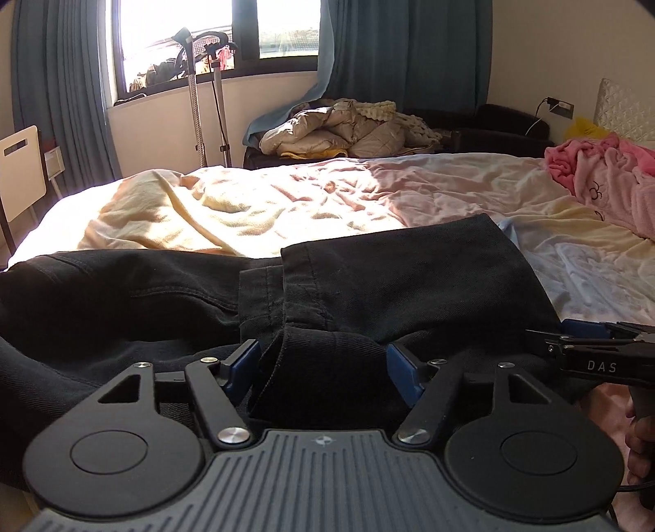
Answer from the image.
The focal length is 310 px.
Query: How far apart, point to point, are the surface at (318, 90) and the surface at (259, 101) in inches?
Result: The distance is about 13.4 inches.
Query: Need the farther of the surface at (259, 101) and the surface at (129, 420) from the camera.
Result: The surface at (259, 101) sits farther back.
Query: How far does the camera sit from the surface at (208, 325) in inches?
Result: 9.2 inches from the camera.
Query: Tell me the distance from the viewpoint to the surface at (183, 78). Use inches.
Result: The depth is 53.0 inches.
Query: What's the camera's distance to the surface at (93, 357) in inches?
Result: Looks like 7.5 inches.
